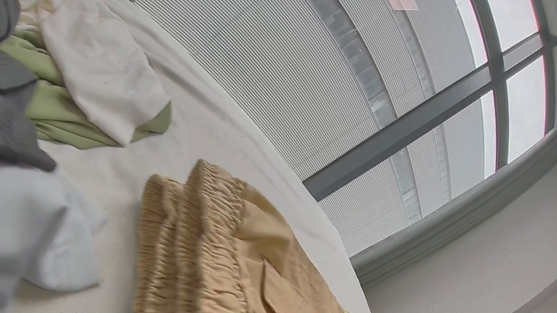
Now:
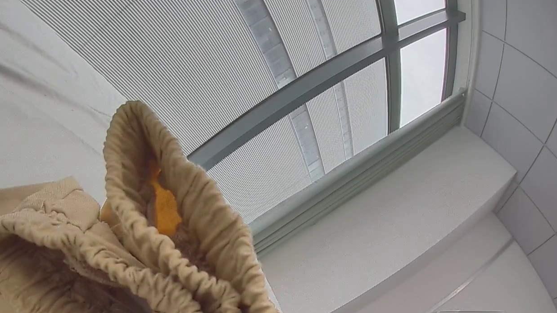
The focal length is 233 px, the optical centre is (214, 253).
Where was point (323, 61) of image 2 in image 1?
[422, 97]
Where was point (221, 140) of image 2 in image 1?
[325, 175]
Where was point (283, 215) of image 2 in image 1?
[376, 256]
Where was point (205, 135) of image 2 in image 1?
[309, 169]
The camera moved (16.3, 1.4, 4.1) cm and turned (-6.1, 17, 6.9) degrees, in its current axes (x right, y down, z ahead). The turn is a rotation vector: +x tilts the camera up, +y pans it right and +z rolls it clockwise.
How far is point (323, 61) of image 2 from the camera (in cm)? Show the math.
Same point in image 1: (422, 97)
Lens distortion: too large to triangulate
Depth by eye: about 109.9 cm
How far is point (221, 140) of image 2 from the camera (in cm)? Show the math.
Same point in image 1: (325, 175)
Lens distortion: too large to triangulate
Depth by eye: about 129.7 cm
